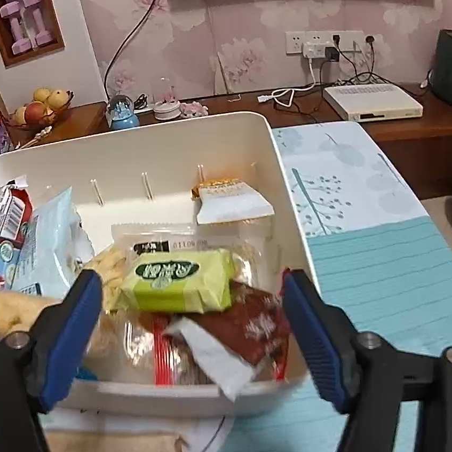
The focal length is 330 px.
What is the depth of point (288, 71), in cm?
121.5
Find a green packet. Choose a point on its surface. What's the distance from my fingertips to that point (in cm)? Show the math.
Where the fingertips would meet: pixel (194, 278), depth ≈ 12.9 cm
Green packet: pixel (163, 282), depth ≈ 17.2 cm
Ahead = object depth - fingertip depth = 17.2 - 12.9 = 4.3 cm
Right of the fingertips ≈ -1.6 cm
Down from the fingertips ≈ 1.4 cm
Distance = √(ahead² + right² + down²) = √(4.3² + (-1.6)² + 1.4²) = 4.8 cm
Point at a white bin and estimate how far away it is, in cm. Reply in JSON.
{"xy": [234, 144], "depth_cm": 31.6}
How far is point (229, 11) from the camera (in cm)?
108.0
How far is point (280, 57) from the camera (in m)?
1.180
